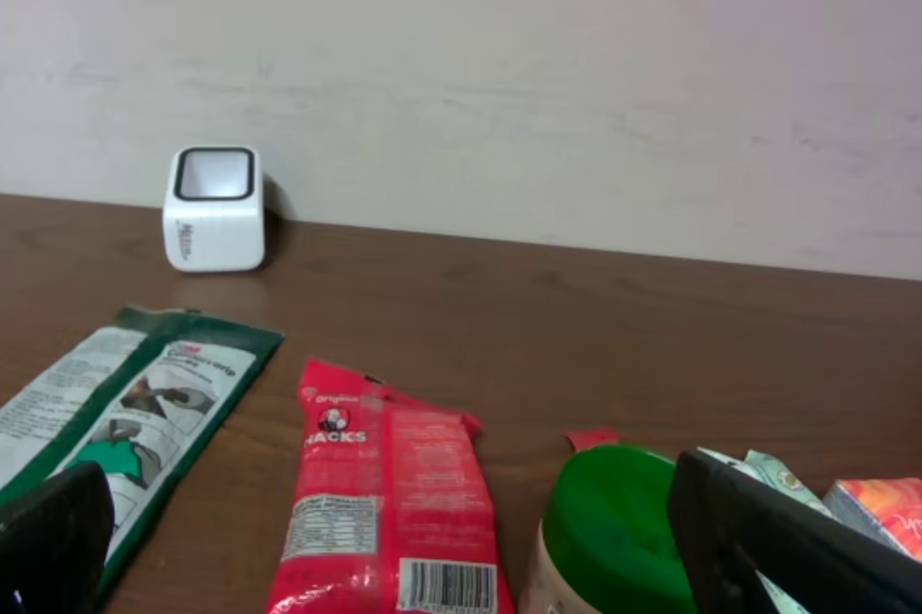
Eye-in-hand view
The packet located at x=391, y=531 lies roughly 0.16 meters from the fingertips.
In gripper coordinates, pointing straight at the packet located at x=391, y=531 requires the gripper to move down.
